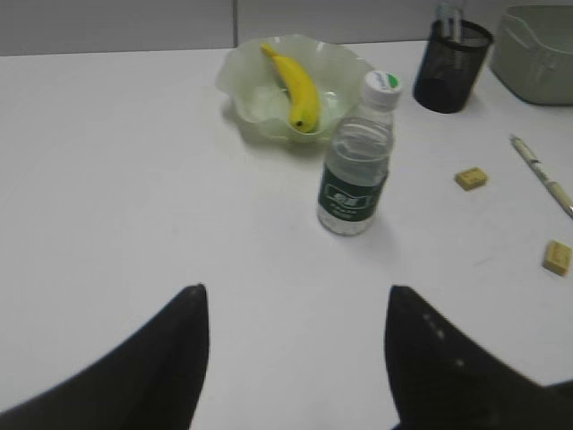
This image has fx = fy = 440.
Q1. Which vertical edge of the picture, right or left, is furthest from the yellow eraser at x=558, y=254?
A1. left

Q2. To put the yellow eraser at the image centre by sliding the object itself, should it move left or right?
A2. left

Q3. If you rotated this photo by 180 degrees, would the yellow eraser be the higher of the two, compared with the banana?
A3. yes

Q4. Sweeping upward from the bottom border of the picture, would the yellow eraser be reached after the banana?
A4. no

